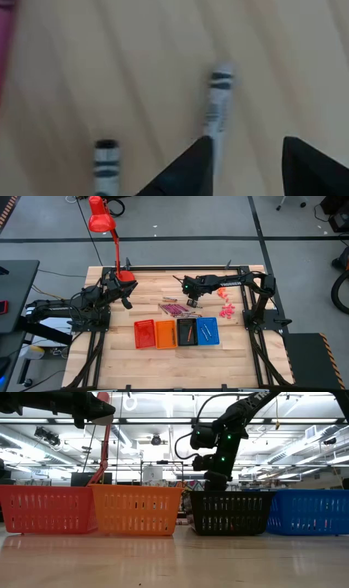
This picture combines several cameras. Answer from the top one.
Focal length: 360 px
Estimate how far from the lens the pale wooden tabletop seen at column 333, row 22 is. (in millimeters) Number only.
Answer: 152
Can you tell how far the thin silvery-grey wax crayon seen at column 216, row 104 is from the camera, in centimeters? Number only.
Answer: 15.0
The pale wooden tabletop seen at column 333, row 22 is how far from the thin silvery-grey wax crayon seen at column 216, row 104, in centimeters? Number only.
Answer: 6.3
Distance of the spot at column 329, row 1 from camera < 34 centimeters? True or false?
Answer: True
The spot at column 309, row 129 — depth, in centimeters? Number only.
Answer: 15.4
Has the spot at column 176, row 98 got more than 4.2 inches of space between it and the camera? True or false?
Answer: True
